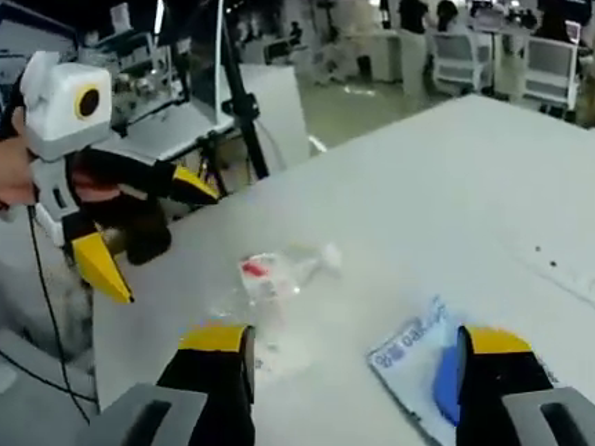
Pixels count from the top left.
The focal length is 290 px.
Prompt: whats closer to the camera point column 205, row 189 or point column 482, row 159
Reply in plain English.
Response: Of point column 205, row 189 and point column 482, row 159, nearest the camera position is point column 205, row 189.

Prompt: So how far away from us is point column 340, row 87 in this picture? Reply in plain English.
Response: The z-distance from the camera to point column 340, row 87 is 3.867 m.

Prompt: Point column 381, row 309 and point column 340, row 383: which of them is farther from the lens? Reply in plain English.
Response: Of point column 381, row 309 and point column 340, row 383, the more remote from the camera is point column 381, row 309.

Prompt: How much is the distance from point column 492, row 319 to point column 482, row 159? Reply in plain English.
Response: The actual distance between point column 492, row 319 and point column 482, row 159 is close to 0.368 m.

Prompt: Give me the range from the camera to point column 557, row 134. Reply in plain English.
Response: Looking through the camera, point column 557, row 134 is about 0.495 m away.

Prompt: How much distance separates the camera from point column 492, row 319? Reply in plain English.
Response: The depth of point column 492, row 319 is 0.252 m.

